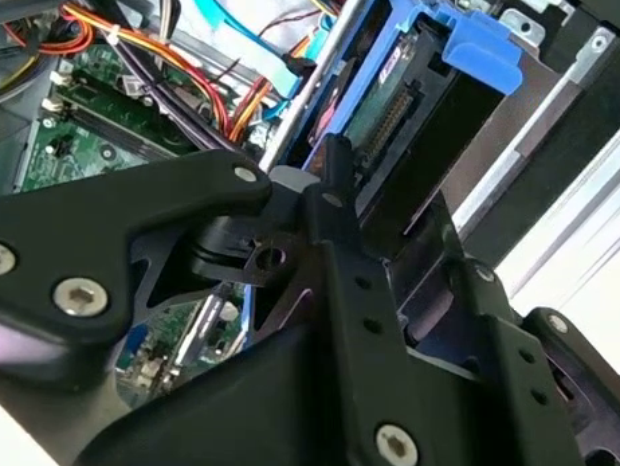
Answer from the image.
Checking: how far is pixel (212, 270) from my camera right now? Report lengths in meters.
About 0.107 m

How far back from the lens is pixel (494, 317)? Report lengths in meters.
About 0.101 m

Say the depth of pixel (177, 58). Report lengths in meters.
About 0.268 m

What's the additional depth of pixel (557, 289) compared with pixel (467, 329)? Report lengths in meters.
About 0.319 m

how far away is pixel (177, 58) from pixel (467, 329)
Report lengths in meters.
About 0.218 m

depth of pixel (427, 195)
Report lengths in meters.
About 0.138 m

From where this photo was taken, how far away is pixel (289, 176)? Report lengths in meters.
About 0.122 m

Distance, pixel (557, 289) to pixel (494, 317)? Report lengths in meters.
About 0.366 m

